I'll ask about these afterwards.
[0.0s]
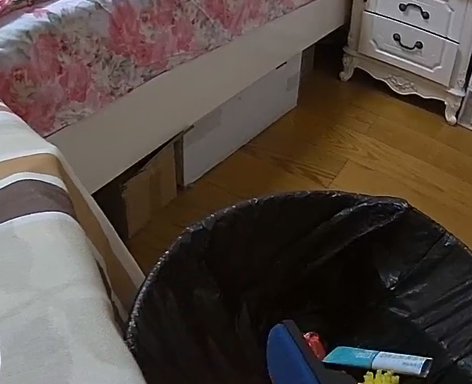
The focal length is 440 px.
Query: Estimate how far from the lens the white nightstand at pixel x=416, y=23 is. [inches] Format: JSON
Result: {"result_in": 59.0}
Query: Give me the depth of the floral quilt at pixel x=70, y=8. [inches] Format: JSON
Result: {"result_in": 23.2}
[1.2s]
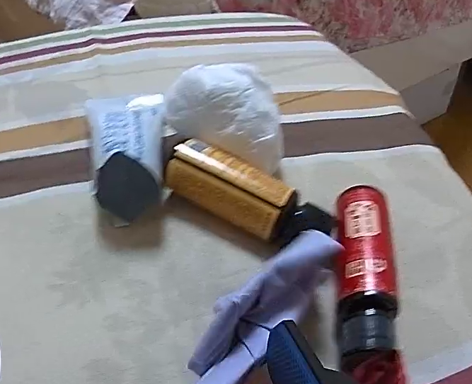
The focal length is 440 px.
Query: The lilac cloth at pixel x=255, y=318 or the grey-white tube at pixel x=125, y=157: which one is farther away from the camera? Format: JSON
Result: {"result": "grey-white tube"}
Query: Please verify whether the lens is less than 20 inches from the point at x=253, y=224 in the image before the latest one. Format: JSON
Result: {"result": true}
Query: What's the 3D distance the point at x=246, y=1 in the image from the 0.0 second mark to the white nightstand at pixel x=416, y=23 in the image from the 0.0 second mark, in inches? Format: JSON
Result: {"result_in": 34.6}
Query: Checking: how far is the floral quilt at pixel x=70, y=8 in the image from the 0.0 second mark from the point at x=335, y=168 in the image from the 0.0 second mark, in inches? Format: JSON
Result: {"result_in": 37.4}
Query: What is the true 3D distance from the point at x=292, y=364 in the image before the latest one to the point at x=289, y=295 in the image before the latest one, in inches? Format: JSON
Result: {"result_in": 10.9}
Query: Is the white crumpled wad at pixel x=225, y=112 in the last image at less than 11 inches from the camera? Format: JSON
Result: {"result": true}
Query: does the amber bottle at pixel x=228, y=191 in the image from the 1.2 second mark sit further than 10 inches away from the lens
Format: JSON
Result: {"result": false}
